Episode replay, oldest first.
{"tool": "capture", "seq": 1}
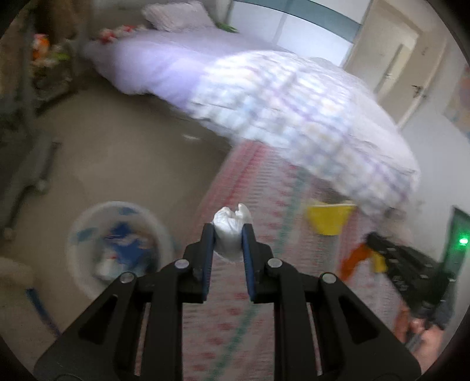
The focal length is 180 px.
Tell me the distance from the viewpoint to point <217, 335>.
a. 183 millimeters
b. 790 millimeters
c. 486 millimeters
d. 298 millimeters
a. 183 millimeters
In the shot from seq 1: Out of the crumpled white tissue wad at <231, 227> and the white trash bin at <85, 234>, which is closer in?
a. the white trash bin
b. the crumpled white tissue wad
b. the crumpled white tissue wad
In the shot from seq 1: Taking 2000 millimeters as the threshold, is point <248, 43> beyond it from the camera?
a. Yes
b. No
b. No
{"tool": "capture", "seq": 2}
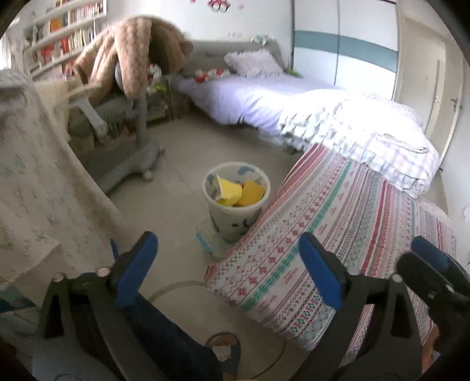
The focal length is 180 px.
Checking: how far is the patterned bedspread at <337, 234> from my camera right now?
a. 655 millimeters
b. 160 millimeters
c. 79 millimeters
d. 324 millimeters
d. 324 millimeters
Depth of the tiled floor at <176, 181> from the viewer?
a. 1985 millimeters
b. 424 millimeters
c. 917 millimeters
c. 917 millimeters
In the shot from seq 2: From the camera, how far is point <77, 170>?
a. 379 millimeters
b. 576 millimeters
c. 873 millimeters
a. 379 millimeters
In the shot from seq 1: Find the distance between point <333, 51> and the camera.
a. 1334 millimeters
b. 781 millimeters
a. 1334 millimeters
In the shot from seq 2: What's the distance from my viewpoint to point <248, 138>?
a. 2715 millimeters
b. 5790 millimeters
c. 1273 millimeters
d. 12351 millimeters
c. 1273 millimeters
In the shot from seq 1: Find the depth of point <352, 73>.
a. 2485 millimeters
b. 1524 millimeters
b. 1524 millimeters
